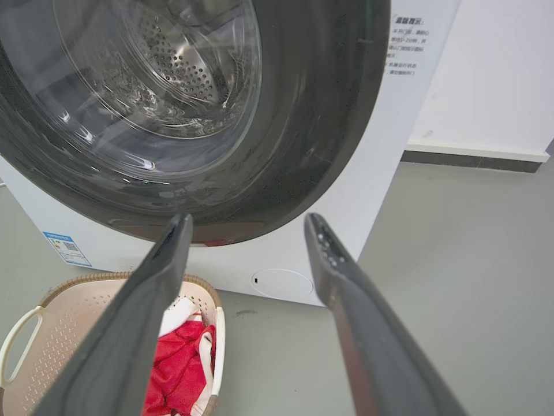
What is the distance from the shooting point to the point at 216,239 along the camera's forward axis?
0.403 meters

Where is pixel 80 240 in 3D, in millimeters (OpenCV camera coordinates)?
(-408, 67, 546)

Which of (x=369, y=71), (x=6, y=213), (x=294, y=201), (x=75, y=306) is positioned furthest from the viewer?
(x=6, y=213)

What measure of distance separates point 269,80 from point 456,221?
2.505 feet

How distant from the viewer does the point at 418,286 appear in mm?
680

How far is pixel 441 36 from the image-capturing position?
25.5 cm

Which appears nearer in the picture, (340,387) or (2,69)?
(2,69)

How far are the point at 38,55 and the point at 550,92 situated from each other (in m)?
1.155

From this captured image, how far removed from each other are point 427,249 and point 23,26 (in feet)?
2.860

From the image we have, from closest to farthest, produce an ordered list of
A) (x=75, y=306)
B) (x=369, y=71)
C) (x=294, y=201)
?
(x=369, y=71)
(x=294, y=201)
(x=75, y=306)

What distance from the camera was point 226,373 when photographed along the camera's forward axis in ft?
1.717

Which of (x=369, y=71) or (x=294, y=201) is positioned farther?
(x=294, y=201)

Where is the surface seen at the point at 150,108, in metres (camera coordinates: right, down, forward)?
(-0.175, -0.138, 0.375)

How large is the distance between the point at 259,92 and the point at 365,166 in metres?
0.156

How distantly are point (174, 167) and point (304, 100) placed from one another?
0.211 m

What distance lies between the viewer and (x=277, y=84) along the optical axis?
0.266 metres

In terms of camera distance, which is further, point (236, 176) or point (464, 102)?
point (464, 102)

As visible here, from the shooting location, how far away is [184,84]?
13.93 inches

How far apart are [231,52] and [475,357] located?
2.209 feet

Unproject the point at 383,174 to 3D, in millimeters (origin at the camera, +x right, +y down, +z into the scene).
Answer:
(127, -41, 360)

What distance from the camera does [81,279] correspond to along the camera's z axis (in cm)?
46.3

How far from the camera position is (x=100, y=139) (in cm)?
37.6

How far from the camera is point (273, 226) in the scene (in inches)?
14.35
